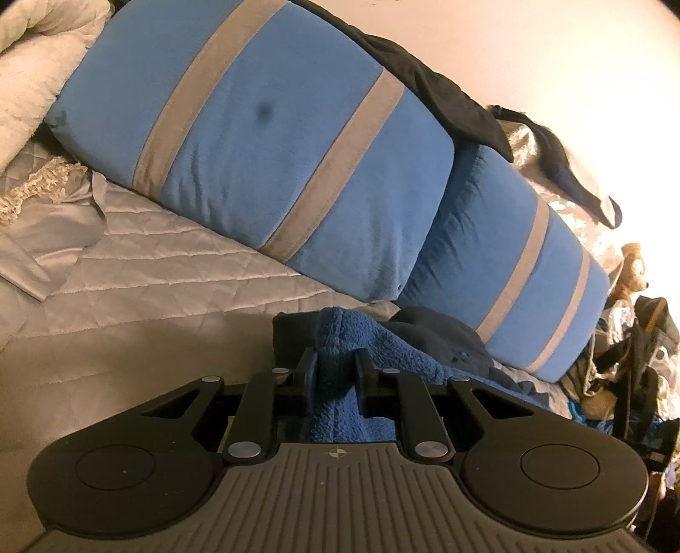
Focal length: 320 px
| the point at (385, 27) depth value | 22 in |
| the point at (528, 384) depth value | 18 in |
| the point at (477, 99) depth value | 25 in |
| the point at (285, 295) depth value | 15 in |
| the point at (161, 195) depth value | 13 in |
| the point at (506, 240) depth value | 19 in |
